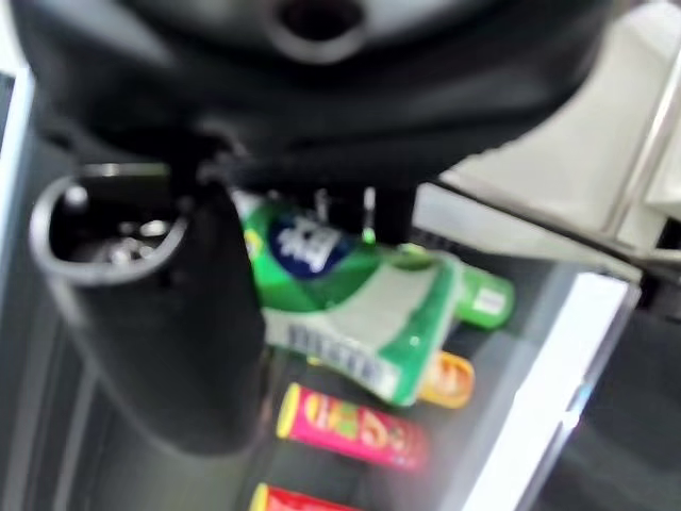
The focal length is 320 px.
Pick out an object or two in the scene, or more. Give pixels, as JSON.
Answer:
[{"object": "green can", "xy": [351, 296]}]

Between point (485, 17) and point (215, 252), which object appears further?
point (215, 252)

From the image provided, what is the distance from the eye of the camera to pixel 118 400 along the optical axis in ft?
0.241

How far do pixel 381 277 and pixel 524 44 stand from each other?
0.210ft

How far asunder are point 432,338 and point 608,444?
29.4cm

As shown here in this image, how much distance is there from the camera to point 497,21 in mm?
39

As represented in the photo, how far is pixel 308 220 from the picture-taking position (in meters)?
0.111

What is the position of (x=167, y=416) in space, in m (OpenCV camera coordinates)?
(-0.041, 0.036, 0.076)

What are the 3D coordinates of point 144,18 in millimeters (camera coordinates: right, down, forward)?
(-23, -29, 38)

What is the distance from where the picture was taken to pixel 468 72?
4.3 centimetres

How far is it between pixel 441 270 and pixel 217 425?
0.245ft

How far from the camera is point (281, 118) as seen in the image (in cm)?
4.8

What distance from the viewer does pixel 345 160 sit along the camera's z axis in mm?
61

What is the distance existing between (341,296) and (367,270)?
0.038 feet

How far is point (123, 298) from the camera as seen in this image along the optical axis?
5.5 cm

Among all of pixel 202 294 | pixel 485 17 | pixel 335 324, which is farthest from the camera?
pixel 335 324

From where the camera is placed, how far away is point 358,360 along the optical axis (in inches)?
3.56
